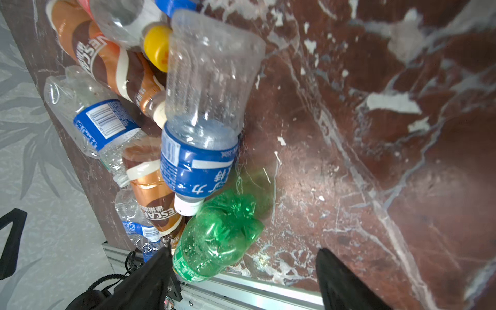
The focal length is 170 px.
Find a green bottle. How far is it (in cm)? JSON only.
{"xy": [223, 229], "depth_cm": 14.0}
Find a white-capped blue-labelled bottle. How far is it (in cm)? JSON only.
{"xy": [216, 56], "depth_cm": 9.9}
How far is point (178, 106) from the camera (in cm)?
11.7
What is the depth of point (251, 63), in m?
0.108
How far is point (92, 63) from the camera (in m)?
0.172
